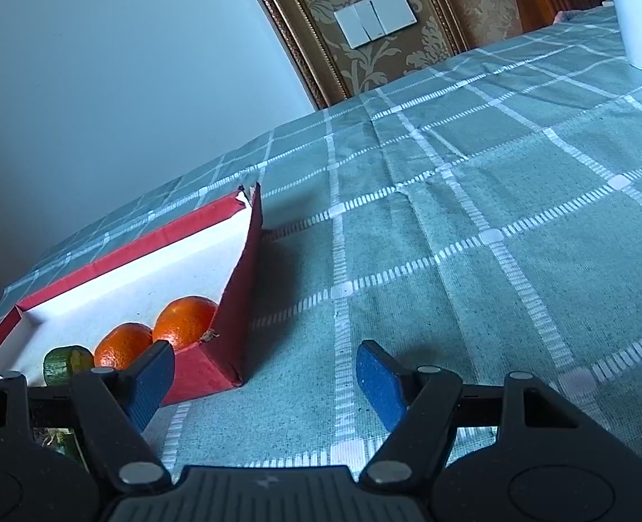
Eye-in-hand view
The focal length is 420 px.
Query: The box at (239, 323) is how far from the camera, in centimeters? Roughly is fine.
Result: about 23cm
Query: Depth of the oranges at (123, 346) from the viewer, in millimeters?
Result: about 217mm
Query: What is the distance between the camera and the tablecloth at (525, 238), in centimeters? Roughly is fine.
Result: about 21cm
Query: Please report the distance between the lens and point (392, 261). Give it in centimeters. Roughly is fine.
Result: about 24cm
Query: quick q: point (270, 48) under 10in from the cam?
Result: no
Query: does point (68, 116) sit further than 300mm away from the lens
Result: yes
